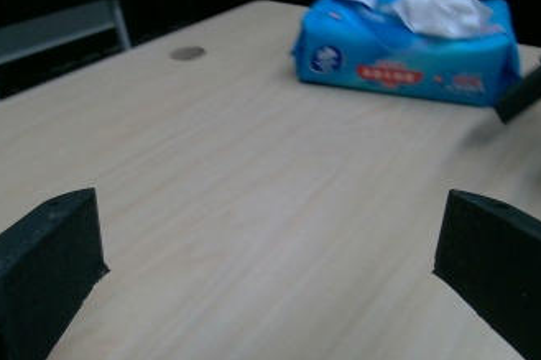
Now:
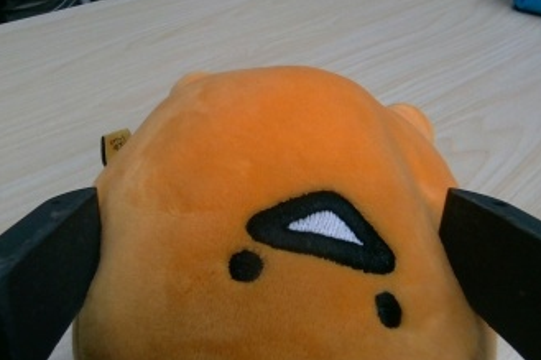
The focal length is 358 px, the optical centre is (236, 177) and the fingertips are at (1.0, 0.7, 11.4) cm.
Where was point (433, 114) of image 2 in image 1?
[184, 218]
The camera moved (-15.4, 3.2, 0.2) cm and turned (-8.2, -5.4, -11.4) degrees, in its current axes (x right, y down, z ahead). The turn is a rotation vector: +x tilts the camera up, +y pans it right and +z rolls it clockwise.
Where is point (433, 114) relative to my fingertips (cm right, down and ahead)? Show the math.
Match in image 1: (184, 218)
Lens distortion: small
Without the rotation = (184, 218) rotated by (8.2, 5.4, 11.4) degrees = (216, 159)
Parallax in x = 216 − 433 = -217 px
Pixels from centre = 216 − 236 = -20 px
Depth = (focal length × move right − pixels from centre × move ahead) ÷ parallax = (358 × (-15.4) − (-20) × 0.2) ÷ (-217) = (-5513.2 − (-4)) ÷ (-217) = -5509.2 ÷ (-217) = 25.4 cm
Right of the camera = (x − centre x) × depth ÷ focal length = (433 − 236) × 25.4 ÷ 358 = 14.0 cm
Down from the camera = (y − centre y) × depth ÷ focal length = (114 − 177) × 25.4 ÷ 358 = -4.5 cm
From the fingertips = (right, down, depth) − fingertips = (14.0, -4.5, 25.4) − (1.0, 0.7, 11.4) = (13.0, -5.2, 14.0) cm
If I closed now, would that point be between the fingertips? no
